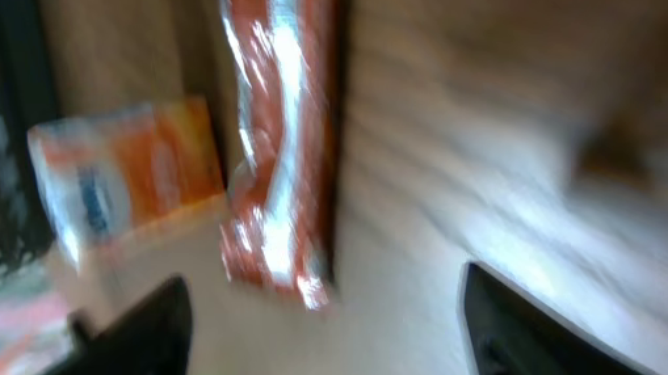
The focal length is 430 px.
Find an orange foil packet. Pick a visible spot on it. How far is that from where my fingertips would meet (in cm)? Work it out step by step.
Where the fingertips would meet: pixel (314, 305), depth ~ 9.5 cm
Orange foil packet: pixel (125, 163), depth ~ 17.8 cm
Ahead = object depth - fingertip depth = 17.8 - 9.5 = 8.3 cm
Right of the fingertips ~ -7.9 cm
Down from the fingertips ~ -2.9 cm
Distance = sqrt(ahead**2 + right**2 + down**2) = sqrt(8.3**2 + (-7.9)**2 + (-2.9)**2) = 11.8 cm
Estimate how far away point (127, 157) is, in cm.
17.9
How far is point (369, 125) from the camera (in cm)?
14.2
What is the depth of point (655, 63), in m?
0.086
